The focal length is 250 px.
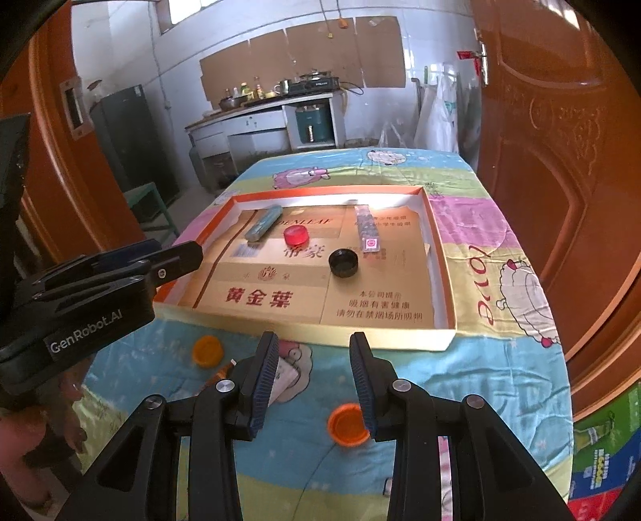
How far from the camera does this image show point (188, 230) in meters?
0.395

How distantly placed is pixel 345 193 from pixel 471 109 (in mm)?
1434

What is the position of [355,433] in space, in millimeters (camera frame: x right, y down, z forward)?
(27, 107, 140)

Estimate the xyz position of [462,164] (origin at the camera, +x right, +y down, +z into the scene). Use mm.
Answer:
(324, -243, 439)

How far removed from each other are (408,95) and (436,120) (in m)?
0.747

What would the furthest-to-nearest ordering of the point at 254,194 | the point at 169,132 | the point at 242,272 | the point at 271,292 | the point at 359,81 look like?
the point at 169,132 → the point at 359,81 → the point at 254,194 → the point at 242,272 → the point at 271,292

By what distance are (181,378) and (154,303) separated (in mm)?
91

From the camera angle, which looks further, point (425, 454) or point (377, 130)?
point (377, 130)

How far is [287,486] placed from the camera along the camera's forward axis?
4.86 inches

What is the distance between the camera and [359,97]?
1582 millimetres

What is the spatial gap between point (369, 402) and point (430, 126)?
56.78 inches

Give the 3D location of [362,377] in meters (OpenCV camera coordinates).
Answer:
(0.018, 0.039, 0.088)

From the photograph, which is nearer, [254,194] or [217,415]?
[217,415]

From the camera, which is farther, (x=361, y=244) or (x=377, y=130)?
(x=377, y=130)

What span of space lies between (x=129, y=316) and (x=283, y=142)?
2051 millimetres

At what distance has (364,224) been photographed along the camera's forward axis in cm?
27.3

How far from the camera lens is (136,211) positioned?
6.759ft

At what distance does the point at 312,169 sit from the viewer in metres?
0.491

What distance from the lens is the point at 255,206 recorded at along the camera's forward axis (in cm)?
38.6

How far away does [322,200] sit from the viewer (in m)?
0.355

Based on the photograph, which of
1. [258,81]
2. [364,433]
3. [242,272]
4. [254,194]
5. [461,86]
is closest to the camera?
[364,433]

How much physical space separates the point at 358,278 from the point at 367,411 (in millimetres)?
179

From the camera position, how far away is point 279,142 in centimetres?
181.1
